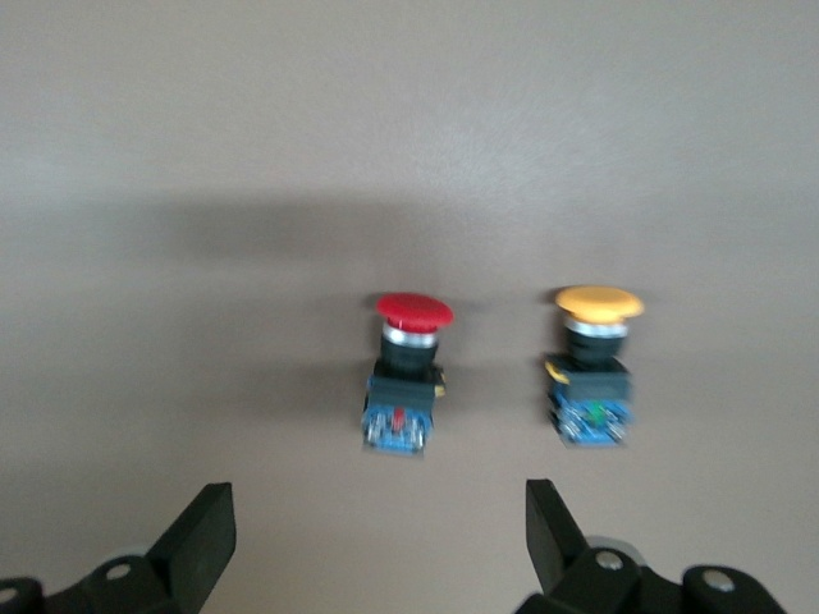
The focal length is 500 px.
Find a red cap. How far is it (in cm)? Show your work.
Location: (422, 314)
Edges: (376, 308), (453, 318)
Span in pixels = sqrt((453 - 376)^2 + (318 - 308)^2) = 78 px
Physical span ≈ 3.7 cm
Distance from the camera = focal length * physical span / span in pixels = 500 * 3.7 / 78 = 23.7 cm
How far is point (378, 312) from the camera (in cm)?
25.9
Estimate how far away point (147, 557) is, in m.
0.113
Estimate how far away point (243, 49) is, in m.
0.229
